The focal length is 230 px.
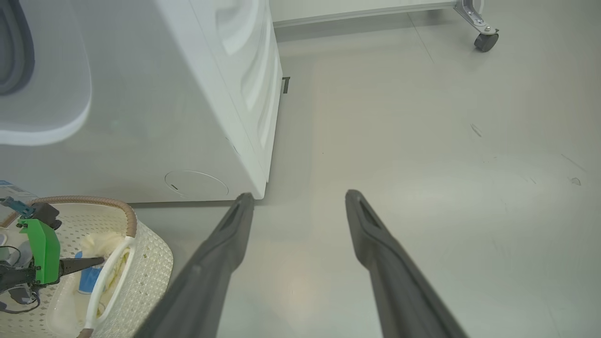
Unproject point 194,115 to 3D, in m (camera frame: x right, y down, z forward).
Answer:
(-0.115, -0.058, 0.258)

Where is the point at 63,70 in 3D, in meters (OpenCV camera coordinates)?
(-0.244, -0.102, 0.231)

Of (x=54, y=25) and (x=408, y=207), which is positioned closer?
(x=54, y=25)

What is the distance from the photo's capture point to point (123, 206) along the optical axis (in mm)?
334

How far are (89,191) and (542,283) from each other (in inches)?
30.41

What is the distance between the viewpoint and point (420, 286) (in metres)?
0.065

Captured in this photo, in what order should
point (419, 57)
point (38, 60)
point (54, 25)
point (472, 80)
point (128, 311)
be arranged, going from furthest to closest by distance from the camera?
point (419, 57) → point (472, 80) → point (128, 311) → point (38, 60) → point (54, 25)

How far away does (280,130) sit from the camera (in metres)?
0.573

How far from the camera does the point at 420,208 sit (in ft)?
1.359

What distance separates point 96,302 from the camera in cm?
24.7

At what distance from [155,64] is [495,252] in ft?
1.681

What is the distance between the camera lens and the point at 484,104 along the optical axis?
53.0 centimetres

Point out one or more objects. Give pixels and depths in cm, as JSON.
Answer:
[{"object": "grey floor", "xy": [422, 141], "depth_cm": 49.7}, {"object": "white washing machine", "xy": [187, 94], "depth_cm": 23.4}]

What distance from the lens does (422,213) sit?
409 millimetres

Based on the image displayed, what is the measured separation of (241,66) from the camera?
33.8 centimetres

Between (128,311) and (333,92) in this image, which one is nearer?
(128,311)

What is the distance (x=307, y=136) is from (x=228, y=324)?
0.391m

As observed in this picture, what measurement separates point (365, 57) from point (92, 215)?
748 millimetres
